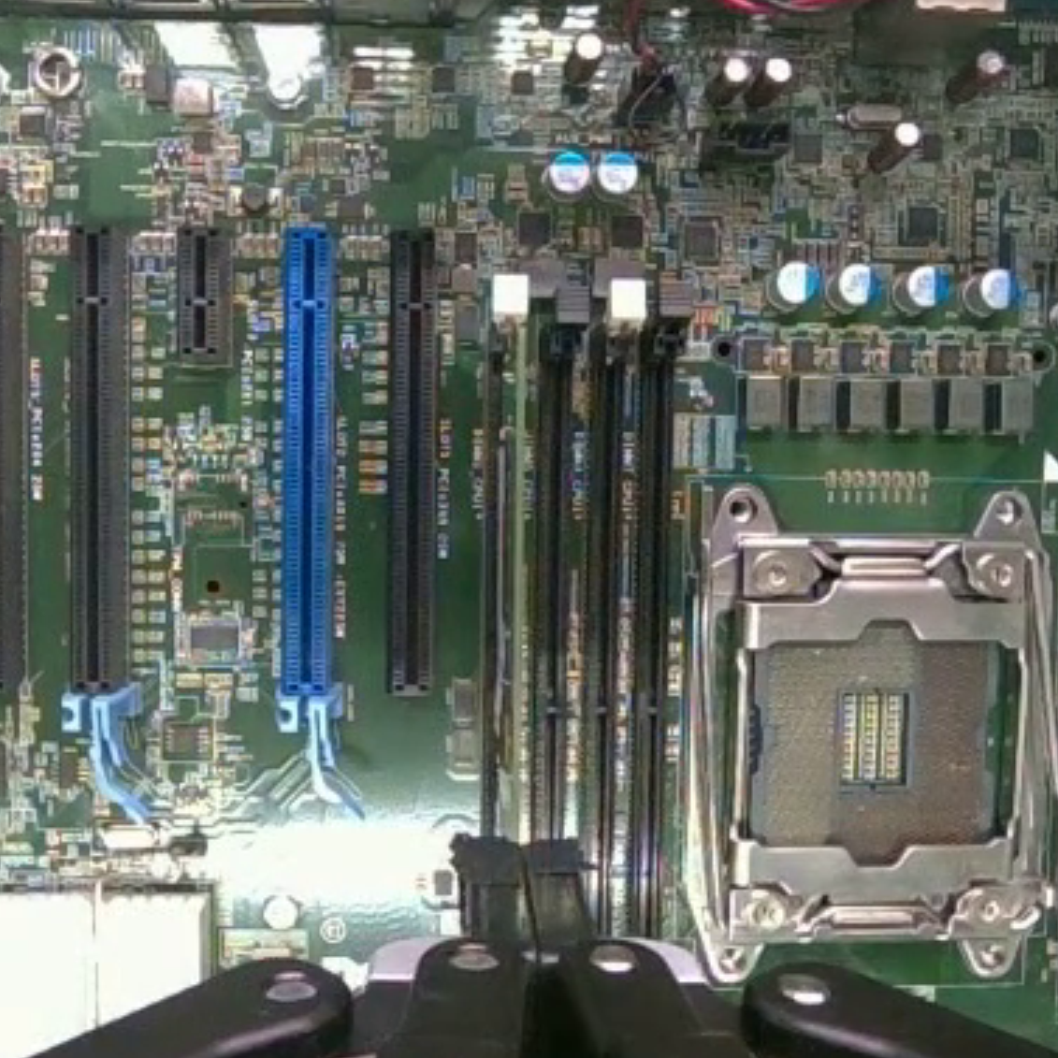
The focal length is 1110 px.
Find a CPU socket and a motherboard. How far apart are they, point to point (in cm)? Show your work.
CPU socket: pixel (874, 753), depth ≈ 22.8 cm
Motherboard: pixel (394, 444), depth ≈ 22.1 cm
Offset in the image plane ≈ 11.7 cm
Depth offset = 22.8 - 22.1 = 0.7 cm
Straight-line distance = √(offset in the image plane² + depth offset²) = √(11.7² + 0.7²) = 11.7 cm
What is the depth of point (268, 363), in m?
0.221
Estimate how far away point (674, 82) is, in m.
0.205
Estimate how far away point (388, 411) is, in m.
0.222
